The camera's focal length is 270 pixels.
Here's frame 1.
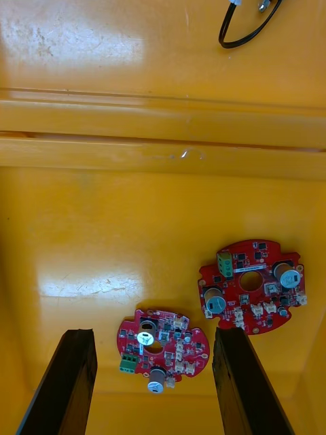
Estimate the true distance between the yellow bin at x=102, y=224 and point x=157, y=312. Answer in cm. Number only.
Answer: 9.6
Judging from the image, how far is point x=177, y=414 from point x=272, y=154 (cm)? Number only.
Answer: 29.6
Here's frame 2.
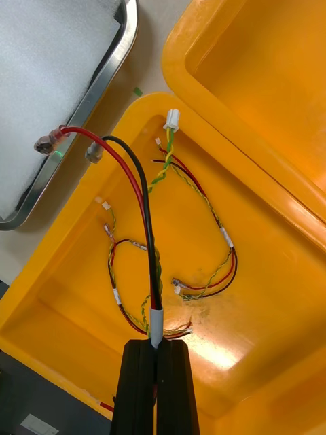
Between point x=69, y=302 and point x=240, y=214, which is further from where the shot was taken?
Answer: point x=69, y=302
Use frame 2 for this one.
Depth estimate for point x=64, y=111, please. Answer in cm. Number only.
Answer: 24.8
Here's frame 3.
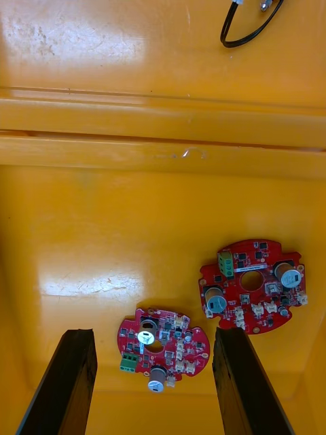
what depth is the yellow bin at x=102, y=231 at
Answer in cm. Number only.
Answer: 22.0
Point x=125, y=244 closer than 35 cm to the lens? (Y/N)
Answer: Y
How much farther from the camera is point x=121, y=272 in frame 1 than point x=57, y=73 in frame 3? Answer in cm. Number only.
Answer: 5.7
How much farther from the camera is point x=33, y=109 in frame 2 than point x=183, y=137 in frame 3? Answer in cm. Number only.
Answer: 12.1
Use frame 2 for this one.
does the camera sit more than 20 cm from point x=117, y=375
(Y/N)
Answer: Y
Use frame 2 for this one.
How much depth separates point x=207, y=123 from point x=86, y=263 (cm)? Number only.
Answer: 12.6
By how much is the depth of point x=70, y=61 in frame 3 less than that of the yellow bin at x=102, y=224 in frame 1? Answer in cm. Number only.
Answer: 4.2
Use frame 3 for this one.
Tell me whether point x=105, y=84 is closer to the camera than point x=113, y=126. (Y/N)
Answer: N
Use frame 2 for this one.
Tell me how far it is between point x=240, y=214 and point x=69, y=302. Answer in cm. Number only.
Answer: 22.8
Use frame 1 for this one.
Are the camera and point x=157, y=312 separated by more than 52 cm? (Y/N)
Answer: N
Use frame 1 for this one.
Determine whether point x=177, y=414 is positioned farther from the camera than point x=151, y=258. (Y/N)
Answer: Y
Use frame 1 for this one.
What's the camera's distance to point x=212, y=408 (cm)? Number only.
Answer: 29.0
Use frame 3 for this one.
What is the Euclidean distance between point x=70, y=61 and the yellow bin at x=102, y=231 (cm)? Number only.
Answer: 12.5
